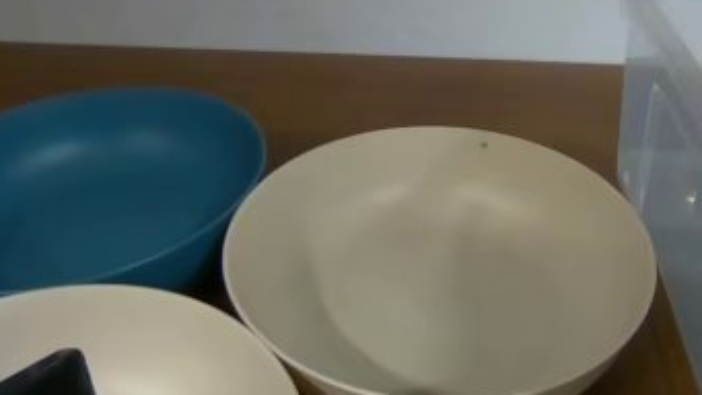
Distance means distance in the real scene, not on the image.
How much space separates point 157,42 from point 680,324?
53.1 cm

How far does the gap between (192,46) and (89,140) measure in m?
0.213

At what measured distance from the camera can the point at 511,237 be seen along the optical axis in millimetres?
378

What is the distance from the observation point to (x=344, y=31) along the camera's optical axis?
24.23 inches

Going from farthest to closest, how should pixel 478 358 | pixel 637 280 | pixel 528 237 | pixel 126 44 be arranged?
pixel 126 44 → pixel 528 237 → pixel 478 358 → pixel 637 280

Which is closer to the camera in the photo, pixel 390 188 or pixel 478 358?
pixel 478 358

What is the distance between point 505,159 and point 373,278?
105 millimetres

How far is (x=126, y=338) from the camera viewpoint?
0.290m

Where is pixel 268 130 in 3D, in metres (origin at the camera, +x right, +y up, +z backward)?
(-0.061, 0.051, -0.512)

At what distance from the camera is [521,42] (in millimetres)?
591

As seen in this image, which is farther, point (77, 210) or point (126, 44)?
point (126, 44)

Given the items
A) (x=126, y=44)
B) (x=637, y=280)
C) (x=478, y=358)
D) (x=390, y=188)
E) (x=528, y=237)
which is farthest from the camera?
(x=126, y=44)

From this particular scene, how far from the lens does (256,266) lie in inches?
12.72

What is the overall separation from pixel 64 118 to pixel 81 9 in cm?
23.2

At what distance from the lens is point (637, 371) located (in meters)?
0.303

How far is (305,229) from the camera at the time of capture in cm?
36.8

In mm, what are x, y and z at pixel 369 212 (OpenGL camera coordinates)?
(12, -9, -396)

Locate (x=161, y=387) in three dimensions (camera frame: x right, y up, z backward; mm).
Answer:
(-76, -77, -286)

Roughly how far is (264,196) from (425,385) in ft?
0.403

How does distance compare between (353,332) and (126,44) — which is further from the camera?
(126,44)

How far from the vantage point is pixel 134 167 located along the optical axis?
0.460 m

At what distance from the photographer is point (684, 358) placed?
1.005 ft

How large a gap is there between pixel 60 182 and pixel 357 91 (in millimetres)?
233
